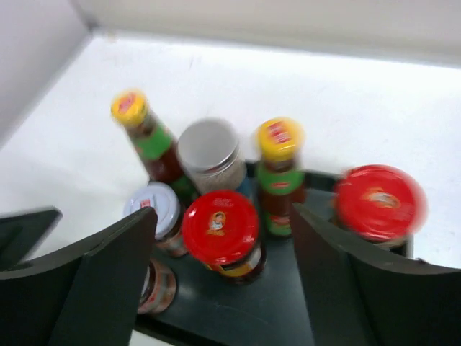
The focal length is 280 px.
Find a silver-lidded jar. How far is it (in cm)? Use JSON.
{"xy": [212, 161], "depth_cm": 25.9}
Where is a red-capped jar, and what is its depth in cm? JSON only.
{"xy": [221, 221], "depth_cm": 24.3}
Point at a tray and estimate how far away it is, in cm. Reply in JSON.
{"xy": [212, 311], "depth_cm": 33.5}
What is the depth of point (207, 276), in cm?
35.6
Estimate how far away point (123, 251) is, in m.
0.106
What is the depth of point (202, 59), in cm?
55.8
